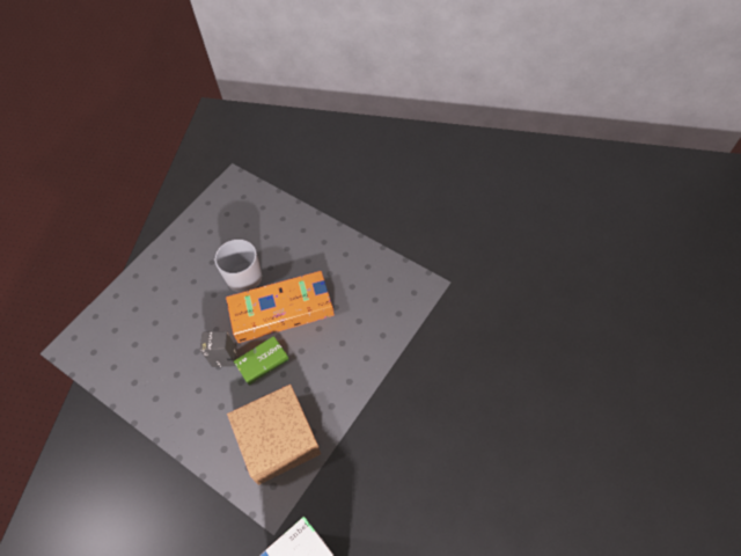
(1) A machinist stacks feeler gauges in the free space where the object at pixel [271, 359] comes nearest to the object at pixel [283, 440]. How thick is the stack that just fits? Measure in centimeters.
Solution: 4.4 cm
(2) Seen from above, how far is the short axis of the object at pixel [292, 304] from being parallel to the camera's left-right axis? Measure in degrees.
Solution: 77°
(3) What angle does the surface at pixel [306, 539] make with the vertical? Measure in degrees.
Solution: 90°
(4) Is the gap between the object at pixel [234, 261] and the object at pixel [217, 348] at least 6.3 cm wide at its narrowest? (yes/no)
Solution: yes
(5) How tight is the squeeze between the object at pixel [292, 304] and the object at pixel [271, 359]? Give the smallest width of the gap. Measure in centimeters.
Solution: 1.3 cm
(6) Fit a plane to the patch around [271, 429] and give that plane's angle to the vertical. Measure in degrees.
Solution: 90°
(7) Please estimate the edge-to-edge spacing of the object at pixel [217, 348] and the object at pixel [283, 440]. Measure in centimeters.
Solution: 8.0 cm
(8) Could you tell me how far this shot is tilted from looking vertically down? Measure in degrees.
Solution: 30°
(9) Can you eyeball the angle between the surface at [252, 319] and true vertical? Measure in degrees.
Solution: 90°
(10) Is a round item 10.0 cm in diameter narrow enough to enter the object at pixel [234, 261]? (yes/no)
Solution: no
